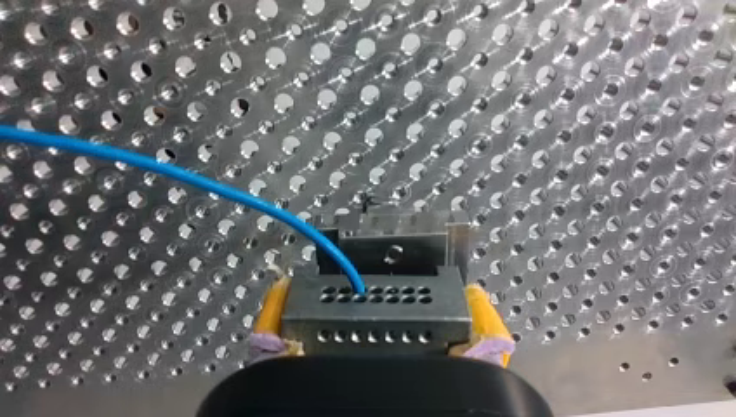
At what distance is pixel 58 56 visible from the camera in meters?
0.230

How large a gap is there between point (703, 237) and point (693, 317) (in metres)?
0.054

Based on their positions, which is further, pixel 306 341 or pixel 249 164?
pixel 249 164

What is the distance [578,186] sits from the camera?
266 millimetres

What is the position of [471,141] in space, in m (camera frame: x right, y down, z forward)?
(0.049, -0.039, 0.253)

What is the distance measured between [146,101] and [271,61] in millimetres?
61

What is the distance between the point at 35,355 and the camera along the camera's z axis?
0.309 m

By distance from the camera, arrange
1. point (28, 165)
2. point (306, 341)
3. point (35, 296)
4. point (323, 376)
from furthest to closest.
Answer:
1. point (35, 296)
2. point (28, 165)
3. point (306, 341)
4. point (323, 376)

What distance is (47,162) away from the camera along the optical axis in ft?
0.828

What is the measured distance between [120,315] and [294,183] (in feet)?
0.423

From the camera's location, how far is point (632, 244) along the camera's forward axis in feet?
0.921

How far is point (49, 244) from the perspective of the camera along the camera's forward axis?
27.2 centimetres

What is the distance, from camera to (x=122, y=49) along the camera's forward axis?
23.0 centimetres

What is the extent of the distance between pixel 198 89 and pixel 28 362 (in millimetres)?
200

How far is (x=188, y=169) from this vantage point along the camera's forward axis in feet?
0.836

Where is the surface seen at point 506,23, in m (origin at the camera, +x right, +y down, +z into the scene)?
(0.059, -0.087, 0.229)

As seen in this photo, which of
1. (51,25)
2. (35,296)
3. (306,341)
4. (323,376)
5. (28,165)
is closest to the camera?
(323,376)

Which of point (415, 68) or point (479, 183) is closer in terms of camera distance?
point (415, 68)

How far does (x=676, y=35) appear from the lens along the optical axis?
0.763 ft

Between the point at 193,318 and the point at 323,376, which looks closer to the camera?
the point at 323,376

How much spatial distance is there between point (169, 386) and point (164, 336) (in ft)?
0.126

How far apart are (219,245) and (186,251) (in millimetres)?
17

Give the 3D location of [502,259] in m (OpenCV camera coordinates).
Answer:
(0.072, 0.020, 0.283)
